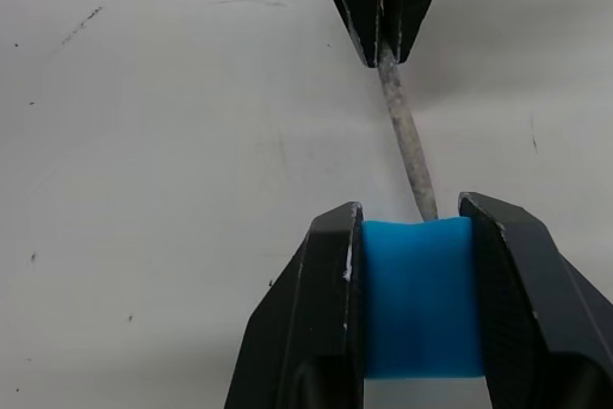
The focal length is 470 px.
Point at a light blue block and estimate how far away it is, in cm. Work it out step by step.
Pixel: (420, 296)
Edge pixels: (420, 223), (424, 376)
Size in pixels = √((424 - 420)² + (376 - 223)²) = 153 px
Actual size ≈ 2.7 cm
Distance from the camera = focal length × actual size / size in pixels = 470 × 2.7 / 153 = 8.3 cm
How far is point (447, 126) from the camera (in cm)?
12.5
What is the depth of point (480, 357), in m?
0.080
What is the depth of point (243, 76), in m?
0.129
